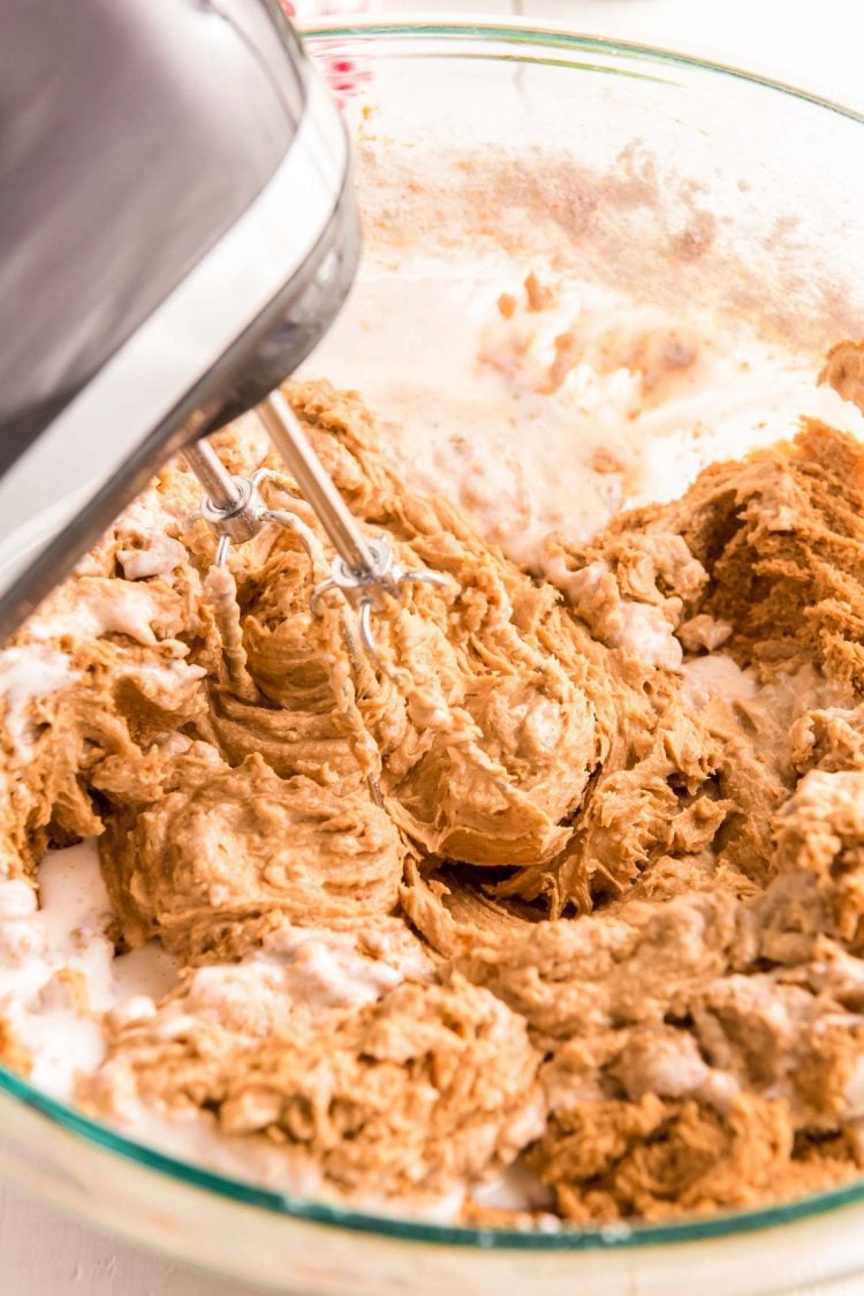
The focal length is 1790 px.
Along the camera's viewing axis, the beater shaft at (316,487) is 55.8 cm out.
